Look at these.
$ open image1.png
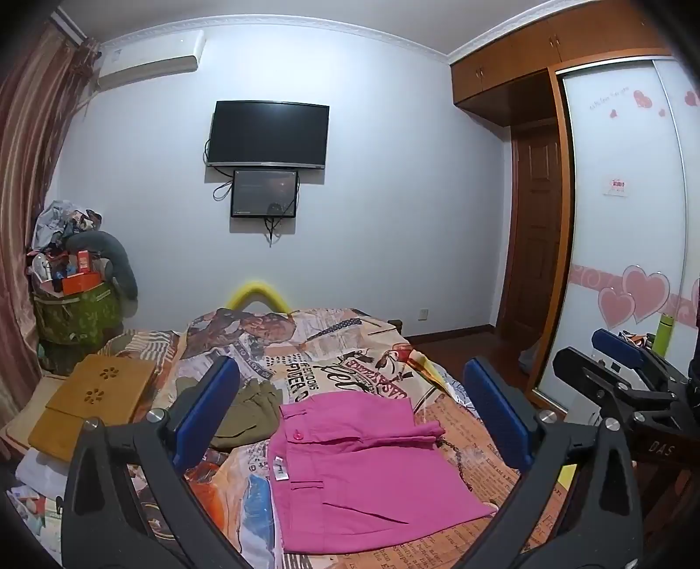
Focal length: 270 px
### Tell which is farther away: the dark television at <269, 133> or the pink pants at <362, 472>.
the dark television

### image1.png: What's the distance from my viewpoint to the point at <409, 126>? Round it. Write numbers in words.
one hundred seventy-one centimetres

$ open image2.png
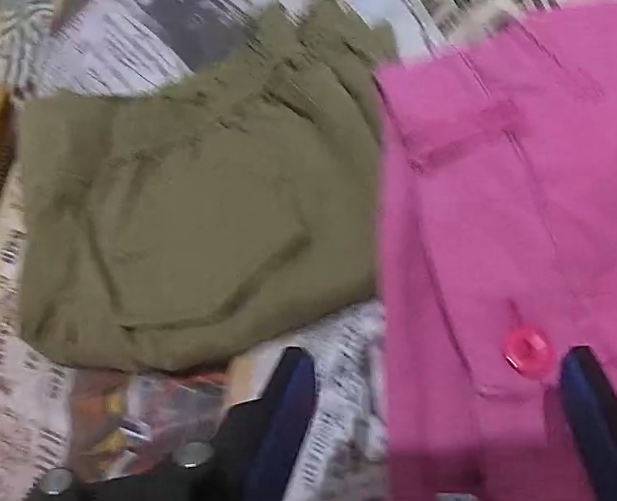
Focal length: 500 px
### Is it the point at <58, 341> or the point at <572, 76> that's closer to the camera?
the point at <572, 76>

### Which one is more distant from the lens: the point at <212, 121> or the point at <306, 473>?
the point at <212, 121>

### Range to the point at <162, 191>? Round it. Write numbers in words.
twenty-eight centimetres

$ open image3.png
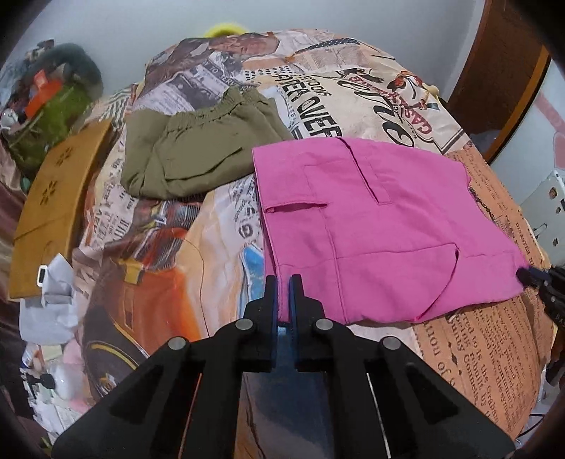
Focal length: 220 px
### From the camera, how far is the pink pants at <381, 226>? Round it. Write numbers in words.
fifteen centimetres

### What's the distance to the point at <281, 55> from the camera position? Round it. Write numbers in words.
forty-five centimetres

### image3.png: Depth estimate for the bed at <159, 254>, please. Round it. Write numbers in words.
twenty-three centimetres

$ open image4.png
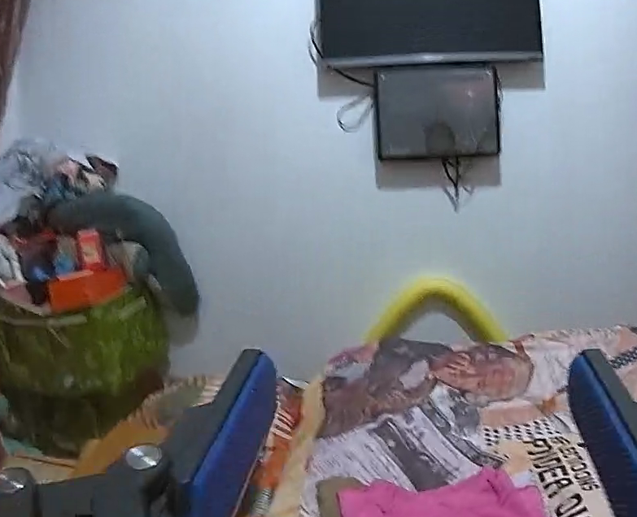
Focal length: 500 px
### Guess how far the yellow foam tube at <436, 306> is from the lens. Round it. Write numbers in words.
one hundred sixty-seven centimetres

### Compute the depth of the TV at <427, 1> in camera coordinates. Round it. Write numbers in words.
one hundred forty-one centimetres

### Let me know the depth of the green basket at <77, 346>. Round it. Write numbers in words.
one hundred forty-two centimetres

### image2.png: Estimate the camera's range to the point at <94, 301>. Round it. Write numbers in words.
twenty-six centimetres

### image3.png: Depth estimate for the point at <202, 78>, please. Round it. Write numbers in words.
forty-one centimetres

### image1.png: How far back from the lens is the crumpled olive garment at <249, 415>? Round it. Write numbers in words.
fifty-two centimetres

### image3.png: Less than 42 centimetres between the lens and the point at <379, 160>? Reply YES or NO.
YES

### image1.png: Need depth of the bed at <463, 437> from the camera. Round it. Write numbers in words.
forty-seven centimetres

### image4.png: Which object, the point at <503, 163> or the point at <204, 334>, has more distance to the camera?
the point at <204, 334>

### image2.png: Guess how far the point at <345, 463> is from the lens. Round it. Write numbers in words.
eighteen centimetres

